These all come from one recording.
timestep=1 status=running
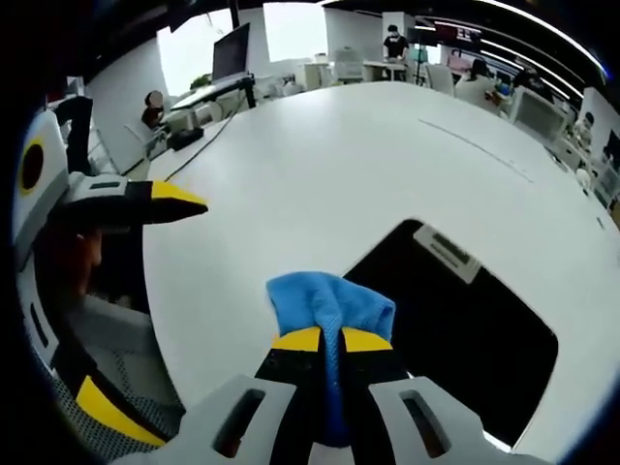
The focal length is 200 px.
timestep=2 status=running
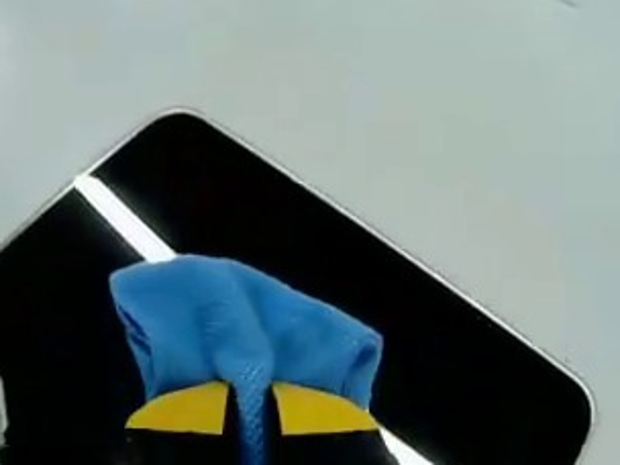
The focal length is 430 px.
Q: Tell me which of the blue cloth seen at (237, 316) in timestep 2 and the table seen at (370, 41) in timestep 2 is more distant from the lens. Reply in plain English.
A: Looks like the table.
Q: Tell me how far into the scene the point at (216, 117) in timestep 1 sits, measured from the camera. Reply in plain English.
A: Roughly 253.9 centimeters from the viewpoint.
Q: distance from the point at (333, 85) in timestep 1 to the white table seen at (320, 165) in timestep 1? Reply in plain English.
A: I get 348.5 centimeters.
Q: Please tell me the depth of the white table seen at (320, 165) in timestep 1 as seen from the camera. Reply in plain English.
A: The depth is 26.6 centimeters.
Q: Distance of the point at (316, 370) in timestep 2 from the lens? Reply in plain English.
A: I'd estimate 11.7 centimeters.
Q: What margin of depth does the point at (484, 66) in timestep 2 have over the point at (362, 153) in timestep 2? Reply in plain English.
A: Close to 3.9 centimeters.
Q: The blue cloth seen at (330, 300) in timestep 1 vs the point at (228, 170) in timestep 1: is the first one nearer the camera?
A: Yep.
